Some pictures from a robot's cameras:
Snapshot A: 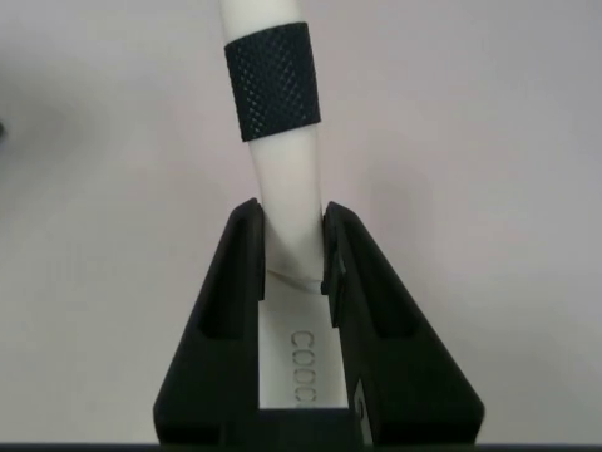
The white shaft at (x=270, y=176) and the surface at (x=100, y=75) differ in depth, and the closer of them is the white shaft at (x=270, y=176).
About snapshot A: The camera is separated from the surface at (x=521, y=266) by 23.6 cm.
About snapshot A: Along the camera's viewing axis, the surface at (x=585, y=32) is 28.5 cm out.
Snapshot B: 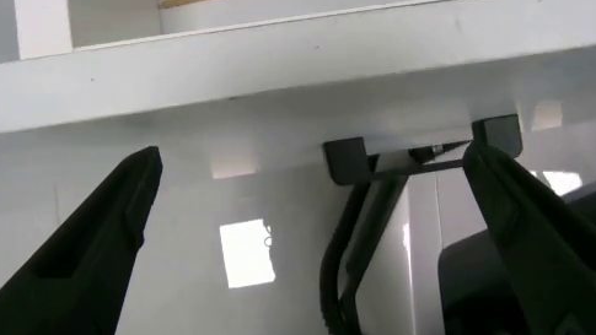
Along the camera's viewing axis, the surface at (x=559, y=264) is 8.5 cm out.
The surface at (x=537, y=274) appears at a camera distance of 9.3 cm.
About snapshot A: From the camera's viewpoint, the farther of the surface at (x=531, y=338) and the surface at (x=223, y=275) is the surface at (x=531, y=338).
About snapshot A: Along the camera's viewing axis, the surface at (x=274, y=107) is 10.0 cm out.
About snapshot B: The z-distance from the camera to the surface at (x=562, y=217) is 9.5 cm.
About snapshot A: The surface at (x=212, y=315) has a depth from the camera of 8.4 cm.
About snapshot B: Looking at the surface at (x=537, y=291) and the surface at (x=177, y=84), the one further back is the surface at (x=177, y=84).
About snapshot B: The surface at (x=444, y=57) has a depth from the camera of 11.9 cm.
